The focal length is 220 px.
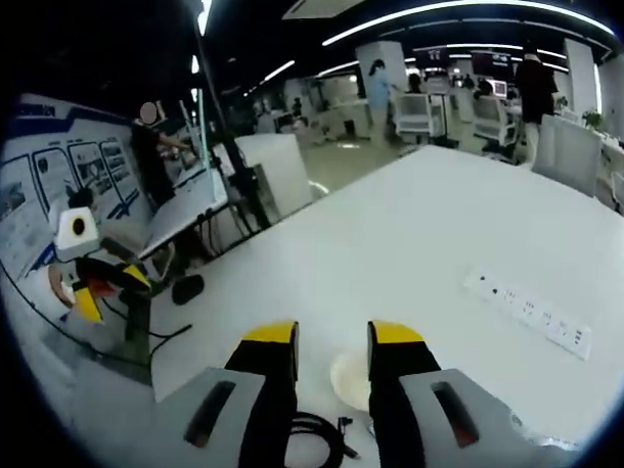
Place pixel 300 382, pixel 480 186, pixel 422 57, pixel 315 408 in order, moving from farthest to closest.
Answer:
pixel 422 57 → pixel 480 186 → pixel 300 382 → pixel 315 408

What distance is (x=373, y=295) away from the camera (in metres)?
0.329

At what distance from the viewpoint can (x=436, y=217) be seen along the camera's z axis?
0.430 m

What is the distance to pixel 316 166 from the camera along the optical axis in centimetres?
326.1

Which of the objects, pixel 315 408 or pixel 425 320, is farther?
pixel 425 320

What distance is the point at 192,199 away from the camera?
537mm

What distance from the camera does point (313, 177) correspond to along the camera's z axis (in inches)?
114.10

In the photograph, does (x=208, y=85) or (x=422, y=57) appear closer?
(x=208, y=85)

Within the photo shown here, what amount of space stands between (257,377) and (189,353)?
0.380 metres

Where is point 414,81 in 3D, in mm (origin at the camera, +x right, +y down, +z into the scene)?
(1250, -1904, 1977)

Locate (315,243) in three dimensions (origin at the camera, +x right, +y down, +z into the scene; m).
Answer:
(0.008, 0.021, 0.481)

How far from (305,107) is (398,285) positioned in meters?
5.130

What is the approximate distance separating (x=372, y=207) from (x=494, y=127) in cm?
229.6

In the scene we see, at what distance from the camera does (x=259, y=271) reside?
456 mm

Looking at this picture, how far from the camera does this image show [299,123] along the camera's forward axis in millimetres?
4510

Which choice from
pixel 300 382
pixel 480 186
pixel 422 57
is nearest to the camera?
pixel 300 382

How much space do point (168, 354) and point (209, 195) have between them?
38.8 centimetres

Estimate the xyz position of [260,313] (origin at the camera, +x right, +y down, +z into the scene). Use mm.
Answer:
(-93, 142, 362)

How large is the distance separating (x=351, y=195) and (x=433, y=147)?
517mm

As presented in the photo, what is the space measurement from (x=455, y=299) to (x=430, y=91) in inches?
130.34

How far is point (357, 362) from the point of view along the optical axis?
187 mm

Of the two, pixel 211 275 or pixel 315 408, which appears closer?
pixel 315 408

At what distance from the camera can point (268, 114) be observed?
4350 millimetres
